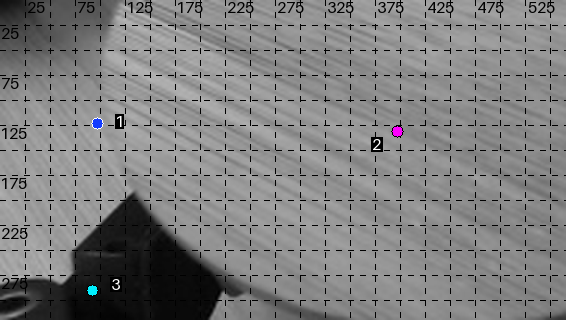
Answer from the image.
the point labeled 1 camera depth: 6.9 inches
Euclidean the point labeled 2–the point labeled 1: 5.6 inches
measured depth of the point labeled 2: 1.9 inches
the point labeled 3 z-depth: 2.8 inches
